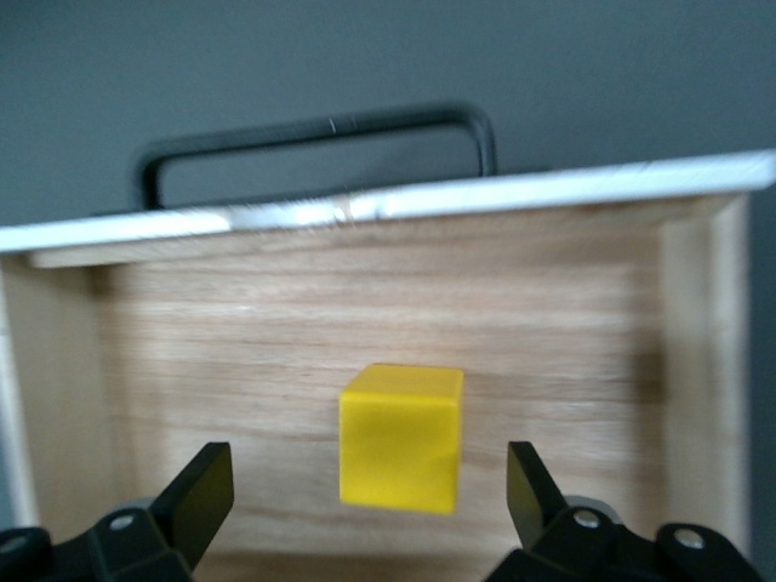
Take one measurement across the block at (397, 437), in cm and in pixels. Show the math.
Real size ≈ 4.5 cm
Edge pixels: (340, 434), (460, 441)
Size in the image = √((460 - 340)² + (441 - 434)²) = 120 px
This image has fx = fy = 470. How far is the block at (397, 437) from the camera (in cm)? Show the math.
Distance from the camera = focal length · real size / size in the image = 470 · 4.5 / 120 = 17.6 cm
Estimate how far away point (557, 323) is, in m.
0.22
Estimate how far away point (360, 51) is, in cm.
32.1
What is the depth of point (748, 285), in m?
0.31
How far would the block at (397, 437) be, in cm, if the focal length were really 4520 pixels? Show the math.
Distance from the camera = focal length · real size / size in the image = 4520 · 4.5 / 120 = 169.5 cm
